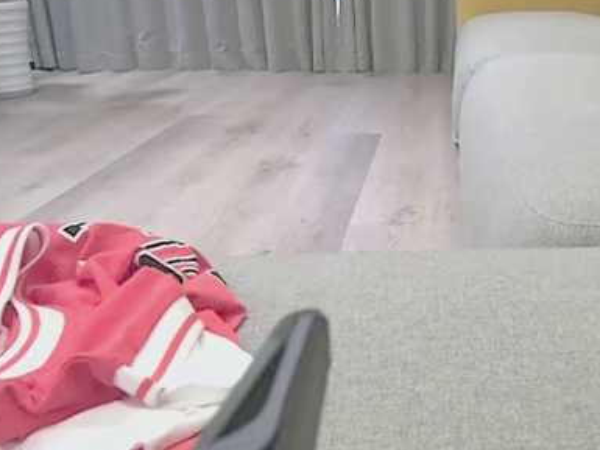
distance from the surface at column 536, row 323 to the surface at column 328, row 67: 3.57 m.
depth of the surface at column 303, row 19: 3.80 m.
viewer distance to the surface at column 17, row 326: 0.38 m.
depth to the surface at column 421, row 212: 1.74 m.
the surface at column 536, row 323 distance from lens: 0.37 m.
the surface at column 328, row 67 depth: 3.84 m.
